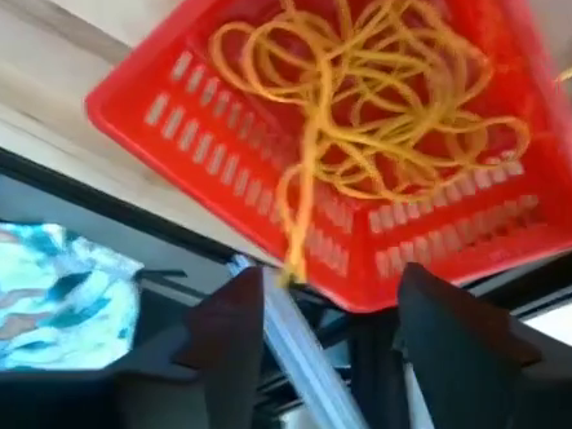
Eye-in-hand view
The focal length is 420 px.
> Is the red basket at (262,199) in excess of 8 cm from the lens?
yes
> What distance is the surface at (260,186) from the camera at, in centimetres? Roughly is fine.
18 cm
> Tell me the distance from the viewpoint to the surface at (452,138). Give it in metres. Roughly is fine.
0.18 m
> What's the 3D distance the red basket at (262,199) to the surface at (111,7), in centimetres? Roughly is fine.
9 cm
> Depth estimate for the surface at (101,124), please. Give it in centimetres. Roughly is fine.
13 cm
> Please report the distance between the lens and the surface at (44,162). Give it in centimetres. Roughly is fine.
22 cm
